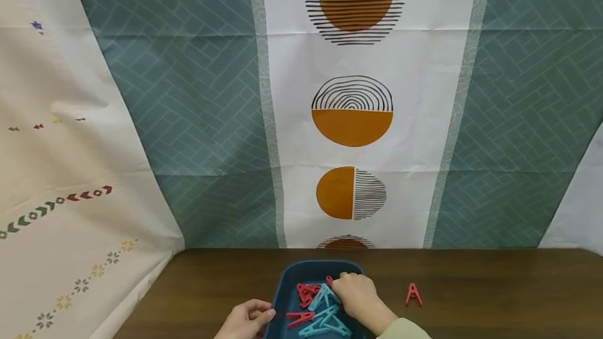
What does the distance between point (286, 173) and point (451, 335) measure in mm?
465

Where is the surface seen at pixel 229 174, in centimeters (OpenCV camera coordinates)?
(-14.2, 1.3, 68.7)

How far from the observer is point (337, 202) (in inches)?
27.85

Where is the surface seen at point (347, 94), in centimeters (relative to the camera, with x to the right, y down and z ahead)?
(8.4, -15.0, 61.2)

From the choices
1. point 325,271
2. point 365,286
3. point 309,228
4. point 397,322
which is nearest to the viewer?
point 397,322

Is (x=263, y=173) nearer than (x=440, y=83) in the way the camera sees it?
No

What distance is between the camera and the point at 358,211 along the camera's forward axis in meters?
0.714

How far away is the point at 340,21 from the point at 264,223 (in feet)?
1.603

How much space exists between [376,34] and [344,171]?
0.276m

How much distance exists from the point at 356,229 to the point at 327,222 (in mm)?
71

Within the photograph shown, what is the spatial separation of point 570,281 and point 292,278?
562 millimetres

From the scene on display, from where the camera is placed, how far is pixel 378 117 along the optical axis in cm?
60.9

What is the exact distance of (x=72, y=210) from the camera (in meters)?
0.627

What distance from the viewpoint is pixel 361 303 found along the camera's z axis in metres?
0.494

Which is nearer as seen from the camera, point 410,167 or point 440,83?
point 440,83

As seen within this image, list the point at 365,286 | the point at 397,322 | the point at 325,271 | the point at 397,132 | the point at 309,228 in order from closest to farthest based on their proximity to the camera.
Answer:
1. the point at 397,322
2. the point at 365,286
3. the point at 397,132
4. the point at 325,271
5. the point at 309,228

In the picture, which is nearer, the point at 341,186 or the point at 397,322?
the point at 397,322

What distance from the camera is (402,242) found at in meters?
0.743

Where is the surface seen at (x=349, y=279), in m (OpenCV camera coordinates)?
(0.084, 0.214, 0.557)

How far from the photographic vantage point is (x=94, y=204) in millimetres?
646

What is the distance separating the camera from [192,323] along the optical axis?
0.651 meters

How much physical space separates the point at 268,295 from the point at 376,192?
34.1 centimetres

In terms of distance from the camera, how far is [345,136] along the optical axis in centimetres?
64.2
